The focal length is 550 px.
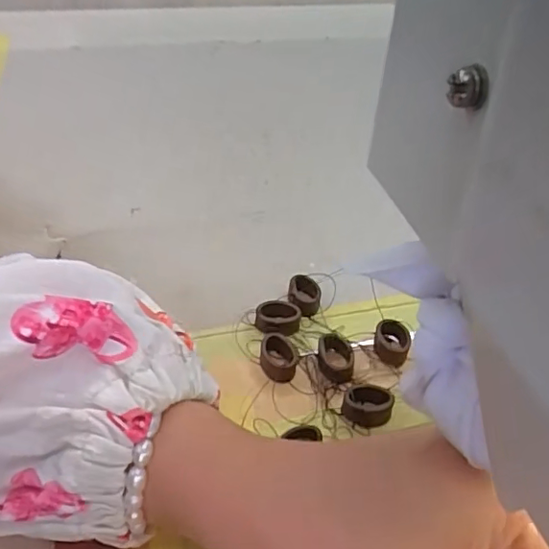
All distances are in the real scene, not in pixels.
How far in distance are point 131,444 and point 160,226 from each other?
0.631 feet

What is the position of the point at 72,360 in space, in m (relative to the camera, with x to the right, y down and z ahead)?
(-0.059, 0.025, 0.161)

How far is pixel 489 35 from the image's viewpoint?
0.638 ft

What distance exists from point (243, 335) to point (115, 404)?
0.351ft

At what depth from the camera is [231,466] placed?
0.155m

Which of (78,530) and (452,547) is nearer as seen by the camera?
(452,547)

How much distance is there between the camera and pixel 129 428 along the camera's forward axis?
15.1cm

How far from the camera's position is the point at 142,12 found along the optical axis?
58.5 centimetres

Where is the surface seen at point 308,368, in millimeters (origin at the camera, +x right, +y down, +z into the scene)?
(15, 41, 239)

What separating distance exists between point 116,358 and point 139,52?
1.441 feet

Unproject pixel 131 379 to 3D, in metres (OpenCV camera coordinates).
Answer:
(-0.041, 0.030, 0.157)

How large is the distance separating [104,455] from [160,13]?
0.551 meters

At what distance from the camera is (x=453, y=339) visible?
13.4cm

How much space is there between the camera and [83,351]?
0.161 meters

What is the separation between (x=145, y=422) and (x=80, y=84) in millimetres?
396

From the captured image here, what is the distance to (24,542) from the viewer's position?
18.7 centimetres

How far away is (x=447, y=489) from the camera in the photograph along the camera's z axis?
0.147 meters

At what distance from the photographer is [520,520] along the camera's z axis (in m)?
0.143
